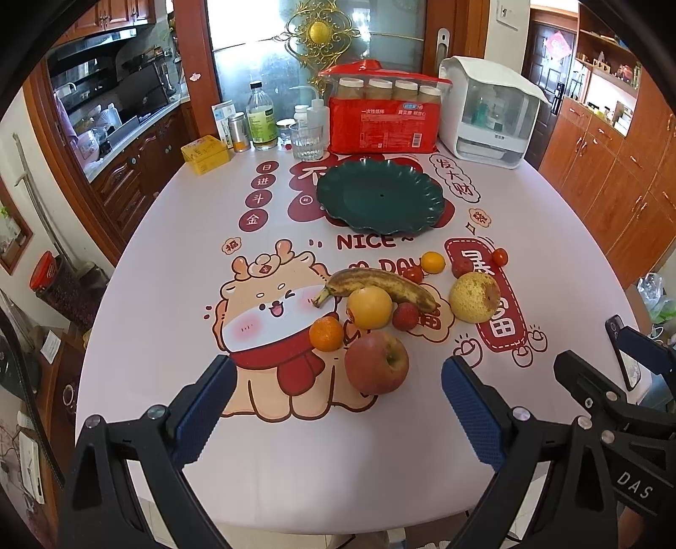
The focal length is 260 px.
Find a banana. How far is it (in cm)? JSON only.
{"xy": [346, 281], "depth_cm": 32.7}
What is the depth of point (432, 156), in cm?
60.2
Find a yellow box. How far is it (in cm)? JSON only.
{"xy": [207, 153], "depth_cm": 55.4}
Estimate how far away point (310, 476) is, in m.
0.220
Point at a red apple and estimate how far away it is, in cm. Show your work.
Pixel: (376, 361)
Edges: (347, 376), (406, 351)
Size in the image = sqrt((406 - 347)^2 + (376 - 351)^2) = 64 px
Actual size: about 6.5 cm
Depth = focal length * actual size / size in the image = 260 * 6.5 / 64 = 26.4 cm
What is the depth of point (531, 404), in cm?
24.6
